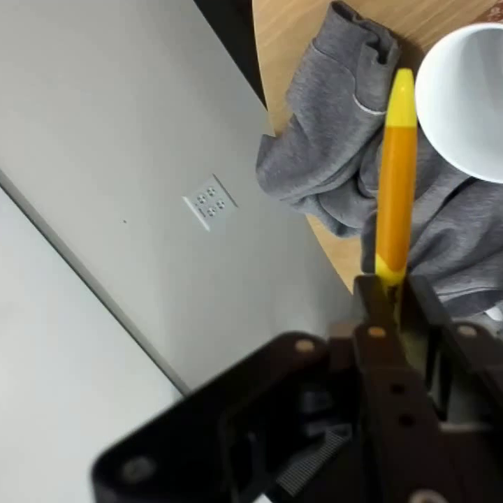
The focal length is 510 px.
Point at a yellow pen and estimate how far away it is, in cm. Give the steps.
Position in the image: (399, 135)
Edges: (378, 188), (414, 190)
Apparent size = sqrt((414 - 378)^2 + (190 - 188)^2) = 36 px
Physical size: about 1.1 cm
Distance = focal length * physical size / apparent size = 510 * 1.1 / 36 = 15.6 cm
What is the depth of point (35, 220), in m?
1.294
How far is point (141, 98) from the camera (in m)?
1.412
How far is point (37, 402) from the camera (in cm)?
128.8
